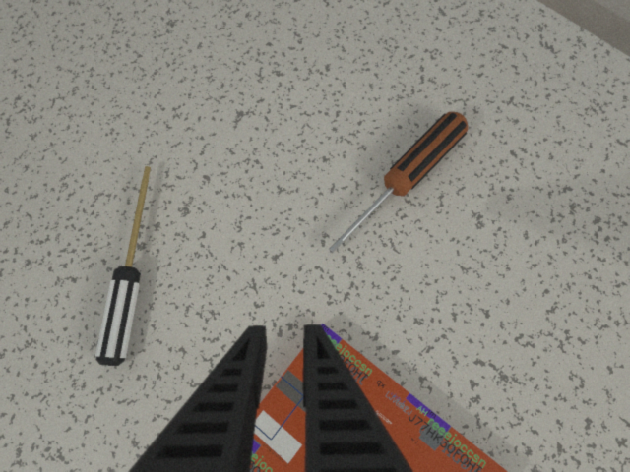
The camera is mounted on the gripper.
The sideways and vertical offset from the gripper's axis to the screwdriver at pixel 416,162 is 8.0 centimeters right and 2.4 centimeters up.
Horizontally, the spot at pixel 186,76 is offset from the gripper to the left.
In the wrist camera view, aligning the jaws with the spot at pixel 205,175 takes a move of 6.6 centimeters left and 0.9 centimeters up.
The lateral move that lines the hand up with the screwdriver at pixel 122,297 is 10.9 centimeters left.
